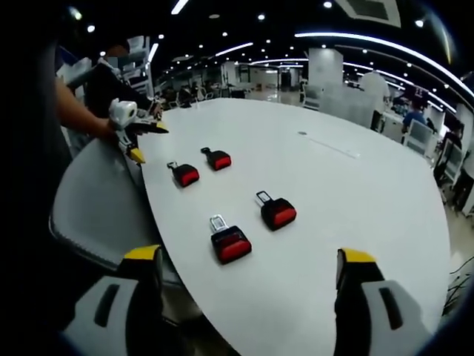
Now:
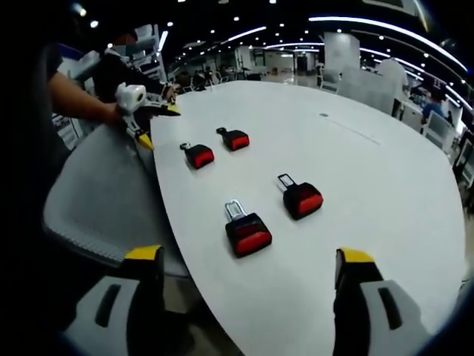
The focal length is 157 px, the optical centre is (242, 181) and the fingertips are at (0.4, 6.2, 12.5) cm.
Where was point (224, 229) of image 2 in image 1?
[210, 240]
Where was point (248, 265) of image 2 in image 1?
[232, 270]
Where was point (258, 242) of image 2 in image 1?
[240, 250]
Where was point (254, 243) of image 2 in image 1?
[236, 251]
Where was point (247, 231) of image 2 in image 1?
[230, 241]
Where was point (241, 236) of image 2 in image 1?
[224, 245]
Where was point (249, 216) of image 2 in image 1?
[231, 228]
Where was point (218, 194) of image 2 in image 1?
[203, 210]
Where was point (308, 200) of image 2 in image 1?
[282, 213]
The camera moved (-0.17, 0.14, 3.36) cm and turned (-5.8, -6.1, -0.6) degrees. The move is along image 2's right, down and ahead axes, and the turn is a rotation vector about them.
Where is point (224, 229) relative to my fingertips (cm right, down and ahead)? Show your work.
Match in image 1: (210, 240)
Lens distortion: small
With the camera's turn undone = (210, 240) rotated by (5.8, 6.1, 0.6) degrees = (227, 221)
Parallax in y = 221 - 229 = -8 px, too small to triangulate
Depth ≈ 21.9 cm
Right of the camera ≈ -2.5 cm
Down from the camera ≈ 6.9 cm
From the fingertips = (right, down, depth) - fingertips = (-2.5, 6.9, 21.9) - (0.4, 6.2, 12.5) = (-2.9, 0.7, 9.4) cm
Between the fingers? no
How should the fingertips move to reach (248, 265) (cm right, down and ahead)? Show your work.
Match in image 1: (232, 270)
Lens distortion: too large to triangulate
Depth ≈ 17.5 cm
Right of the camera ≈ 0.8 cm
Down from the camera ≈ 10.3 cm
From the fingertips = (right, down, depth) - fingertips = (0.8, 10.3, 17.5) - (0.4, 6.2, 12.5) = (0.4, 4.1, 5.0) cm
Between the fingers? no
